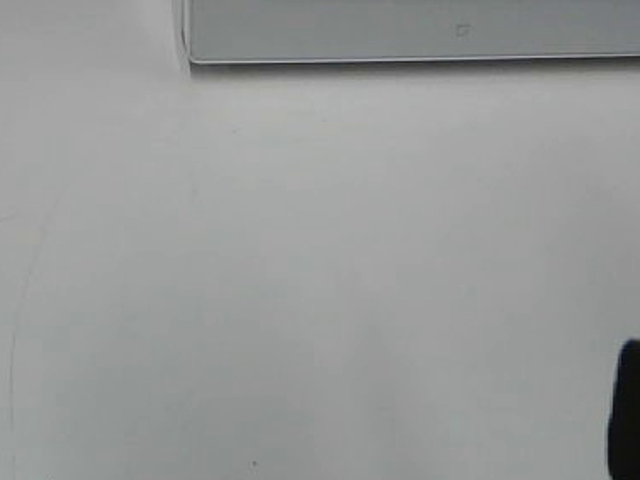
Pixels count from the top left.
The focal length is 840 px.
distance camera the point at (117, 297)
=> approximately 0.425 m
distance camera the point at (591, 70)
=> approximately 0.581 m
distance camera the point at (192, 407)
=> approximately 0.389 m
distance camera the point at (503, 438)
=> approximately 0.396 m
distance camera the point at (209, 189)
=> approximately 0.478 m
